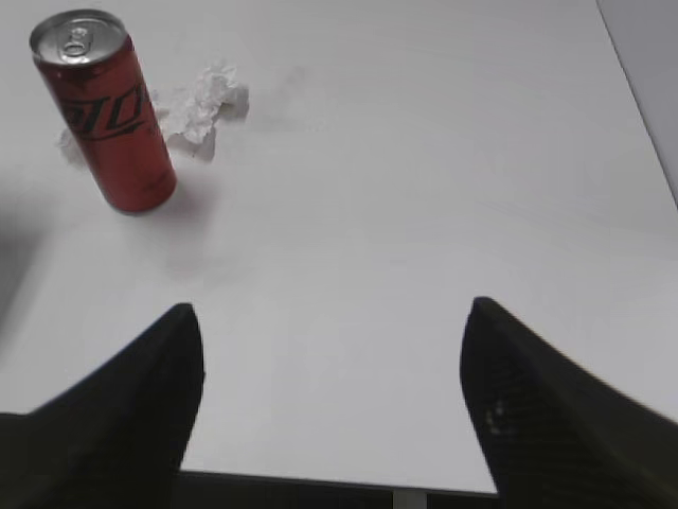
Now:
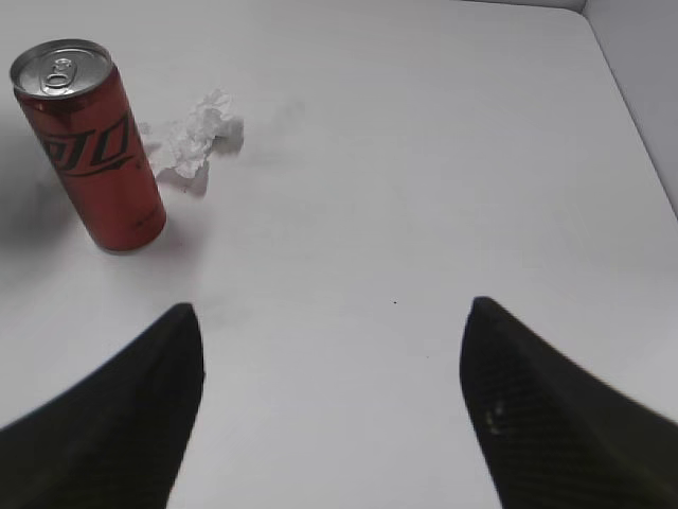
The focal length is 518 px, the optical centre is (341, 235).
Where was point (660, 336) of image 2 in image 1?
[640, 295]
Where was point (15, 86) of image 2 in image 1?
[34, 54]
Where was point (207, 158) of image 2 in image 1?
[214, 124]
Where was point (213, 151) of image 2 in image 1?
[220, 117]
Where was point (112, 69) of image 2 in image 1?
[126, 39]
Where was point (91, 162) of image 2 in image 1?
[106, 127]
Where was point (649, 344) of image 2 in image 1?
[630, 302]
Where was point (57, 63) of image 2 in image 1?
[74, 32]
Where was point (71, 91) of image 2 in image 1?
[87, 60]
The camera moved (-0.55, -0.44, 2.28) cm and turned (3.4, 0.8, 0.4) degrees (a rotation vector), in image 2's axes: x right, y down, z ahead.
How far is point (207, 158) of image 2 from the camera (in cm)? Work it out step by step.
Same point in image 1: (214, 124)
Lens distortion: small
Without the rotation = (214, 124) rotated by (-3.4, -0.8, -0.4) degrees = (207, 156)
Parallax in y = 156 - 158 = -2 px, too small to triangulate
Depth ≈ 45.0 cm
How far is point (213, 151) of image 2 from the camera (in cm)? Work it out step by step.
Same point in image 1: (220, 117)
Lens distortion: small
Without the rotation = (220, 117) rotated by (-3.4, -0.8, -0.4) degrees = (213, 149)
Parallax in y = 149 - 151 = -2 px, too small to triangulate
Depth ≈ 45.6 cm
